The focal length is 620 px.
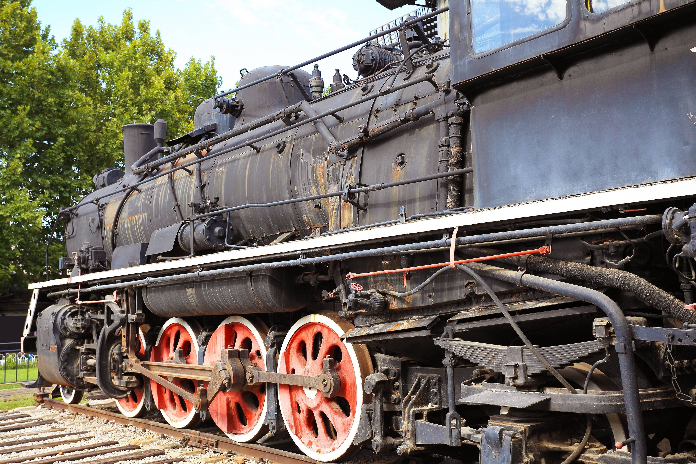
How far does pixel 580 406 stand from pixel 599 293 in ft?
1.92

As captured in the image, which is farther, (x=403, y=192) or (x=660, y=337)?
(x=403, y=192)

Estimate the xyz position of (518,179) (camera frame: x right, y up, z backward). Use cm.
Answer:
(91, 28, -330)

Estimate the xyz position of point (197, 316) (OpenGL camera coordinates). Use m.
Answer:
(-1.81, -1.02, -7.41)

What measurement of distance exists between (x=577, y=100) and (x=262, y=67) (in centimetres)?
558

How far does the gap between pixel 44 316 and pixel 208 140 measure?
168 inches

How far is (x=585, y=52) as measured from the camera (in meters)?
3.03

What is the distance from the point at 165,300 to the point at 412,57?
3873mm

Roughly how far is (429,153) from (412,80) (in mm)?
707

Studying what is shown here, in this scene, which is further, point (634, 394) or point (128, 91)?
point (128, 91)

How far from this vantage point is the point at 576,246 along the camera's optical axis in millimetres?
3244

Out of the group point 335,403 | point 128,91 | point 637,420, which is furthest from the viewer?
point 128,91

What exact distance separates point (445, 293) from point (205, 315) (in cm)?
366

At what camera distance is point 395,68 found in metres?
5.47

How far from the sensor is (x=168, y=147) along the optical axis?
8.87 m

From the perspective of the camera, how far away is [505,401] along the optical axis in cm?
325

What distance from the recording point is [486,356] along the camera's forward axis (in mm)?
3525

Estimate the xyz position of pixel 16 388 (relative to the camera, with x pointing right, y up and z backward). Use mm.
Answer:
(-7049, -3321, -13102)

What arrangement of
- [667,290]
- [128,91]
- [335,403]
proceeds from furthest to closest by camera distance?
1. [128,91]
2. [335,403]
3. [667,290]

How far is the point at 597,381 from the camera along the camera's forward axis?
3.43m

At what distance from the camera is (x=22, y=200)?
56.0ft

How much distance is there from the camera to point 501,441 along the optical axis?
10.7 feet

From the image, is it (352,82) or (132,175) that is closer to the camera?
(352,82)
